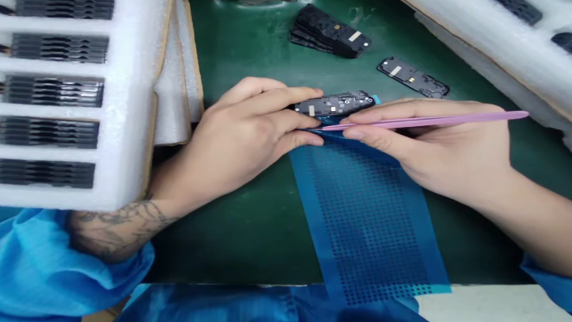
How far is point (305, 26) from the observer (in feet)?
0.643

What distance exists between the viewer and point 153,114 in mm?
162

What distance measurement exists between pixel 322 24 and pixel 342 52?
0.036 metres

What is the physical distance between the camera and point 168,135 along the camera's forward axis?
172 mm

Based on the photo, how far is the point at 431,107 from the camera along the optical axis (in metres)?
0.166

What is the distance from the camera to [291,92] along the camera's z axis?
18.9 centimetres

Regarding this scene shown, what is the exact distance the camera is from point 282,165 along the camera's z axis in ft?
0.785

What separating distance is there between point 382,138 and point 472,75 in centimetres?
14.1

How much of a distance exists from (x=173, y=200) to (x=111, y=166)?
57 millimetres

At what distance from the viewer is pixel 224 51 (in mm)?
209

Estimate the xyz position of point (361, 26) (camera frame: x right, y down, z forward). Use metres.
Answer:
(0.070, -0.164, 0.212)

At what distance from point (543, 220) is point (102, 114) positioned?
29.9cm

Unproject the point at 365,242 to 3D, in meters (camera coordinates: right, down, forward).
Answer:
(0.074, 0.098, 0.260)

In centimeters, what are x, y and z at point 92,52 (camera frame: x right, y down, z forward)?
(-11.8, -8.7, 13.2)

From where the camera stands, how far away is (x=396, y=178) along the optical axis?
24.7cm

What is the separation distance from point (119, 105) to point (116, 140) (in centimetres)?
2.7

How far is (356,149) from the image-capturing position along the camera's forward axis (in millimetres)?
240

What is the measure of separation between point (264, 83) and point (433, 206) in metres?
0.213
